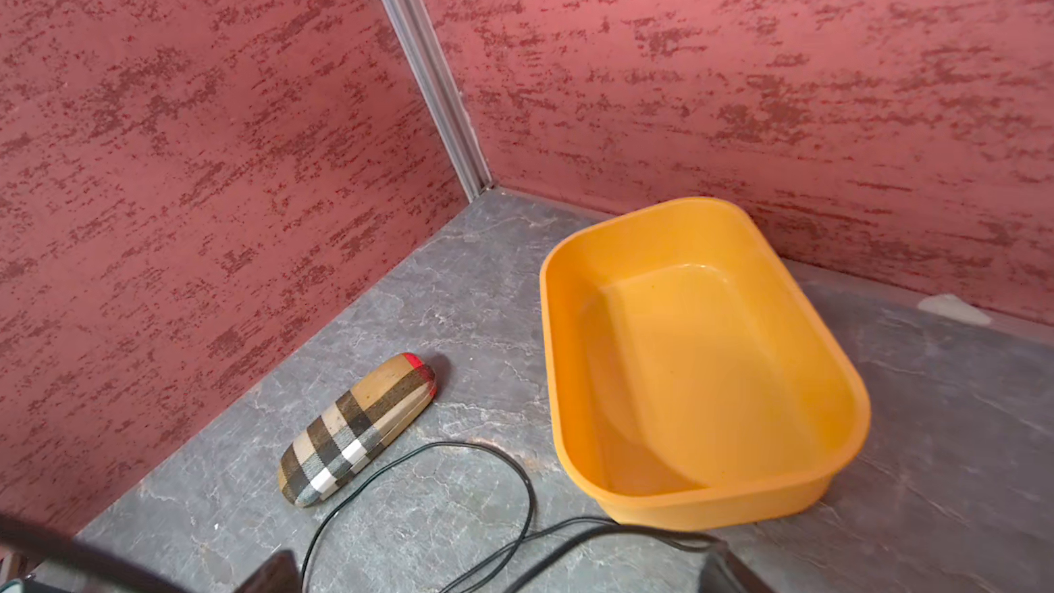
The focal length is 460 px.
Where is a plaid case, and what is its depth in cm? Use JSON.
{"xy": [362, 421], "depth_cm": 40.2}
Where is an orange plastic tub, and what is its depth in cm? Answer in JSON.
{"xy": [709, 402], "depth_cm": 32.5}
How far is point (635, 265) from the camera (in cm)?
42.4
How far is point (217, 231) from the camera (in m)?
0.545
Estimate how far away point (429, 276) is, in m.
0.583
